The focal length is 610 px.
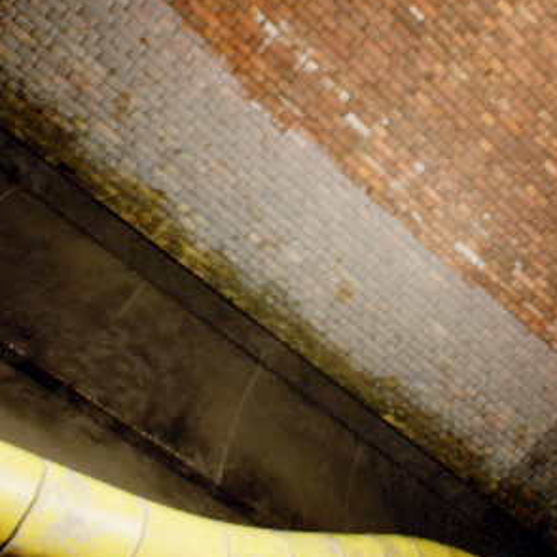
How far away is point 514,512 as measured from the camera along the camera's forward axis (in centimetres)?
652

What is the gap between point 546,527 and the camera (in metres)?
6.58

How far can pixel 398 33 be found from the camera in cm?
478

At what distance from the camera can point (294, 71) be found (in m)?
5.08

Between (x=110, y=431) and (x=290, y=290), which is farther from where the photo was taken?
(x=290, y=290)

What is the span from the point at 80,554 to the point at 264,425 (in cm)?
278

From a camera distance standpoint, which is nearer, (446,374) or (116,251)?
(116,251)

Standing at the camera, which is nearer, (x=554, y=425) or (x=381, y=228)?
(x=381, y=228)

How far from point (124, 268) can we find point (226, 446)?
172cm

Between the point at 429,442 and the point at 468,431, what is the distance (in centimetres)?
43

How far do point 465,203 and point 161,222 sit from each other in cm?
273

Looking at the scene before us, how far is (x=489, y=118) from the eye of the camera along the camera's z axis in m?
4.96

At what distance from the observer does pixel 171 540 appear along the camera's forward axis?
9.95 ft

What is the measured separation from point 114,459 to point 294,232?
2.32 metres

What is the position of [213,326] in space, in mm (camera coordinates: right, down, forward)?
(-530, 409, 5741)

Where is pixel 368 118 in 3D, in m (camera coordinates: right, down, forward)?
(0.81, -1.41, 5.17)

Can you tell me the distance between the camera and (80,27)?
16.7 ft

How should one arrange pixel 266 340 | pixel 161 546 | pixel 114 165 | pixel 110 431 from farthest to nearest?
pixel 266 340 → pixel 114 165 → pixel 110 431 → pixel 161 546

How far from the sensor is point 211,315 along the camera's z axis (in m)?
5.76

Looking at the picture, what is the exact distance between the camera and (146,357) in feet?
17.0

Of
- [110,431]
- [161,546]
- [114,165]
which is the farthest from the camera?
[114,165]

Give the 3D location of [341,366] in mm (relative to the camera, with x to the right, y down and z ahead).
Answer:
(662, 841, 6008)

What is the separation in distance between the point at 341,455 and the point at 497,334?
1.89 meters
